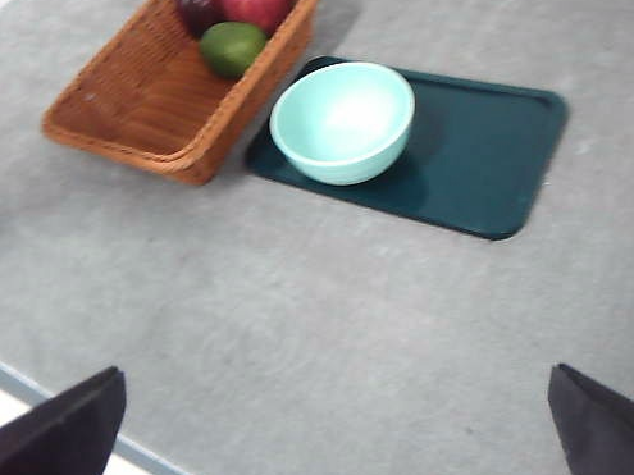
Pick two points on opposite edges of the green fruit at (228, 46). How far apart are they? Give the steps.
Actual span ≈ 5.8 cm
Endpoints: (211, 68), (248, 23)
Span in the image = √((248 - 211)² + (68 - 23)²) = 58 px
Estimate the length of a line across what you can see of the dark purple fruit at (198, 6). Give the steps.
Actual span ≈ 4.8 cm
Endpoints: (177, 10), (220, 4)
Span in the image = √((220 - 177)² + (10 - 4)²) = 43 px
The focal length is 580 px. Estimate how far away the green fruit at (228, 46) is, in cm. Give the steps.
Distance from the camera = focal length × actual span / span in the image = 580 × 5.8 / 58 = 58.0 cm
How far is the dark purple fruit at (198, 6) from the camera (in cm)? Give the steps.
Distance from the camera = focal length × actual span / span in the image = 580 × 4.8 / 43 = 64.7 cm
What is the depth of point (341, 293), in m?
0.457
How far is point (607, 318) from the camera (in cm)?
40.2
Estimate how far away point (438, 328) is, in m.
0.424
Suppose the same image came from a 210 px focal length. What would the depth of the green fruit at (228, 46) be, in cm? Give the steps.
Distance from the camera = focal length × actual span / span in the image = 210 × 5.8 / 58 = 21.0 cm
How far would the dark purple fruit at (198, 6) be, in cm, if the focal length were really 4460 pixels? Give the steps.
Distance from the camera = focal length × actual span / span in the image = 4460 × 4.8 / 43 = 497.9 cm
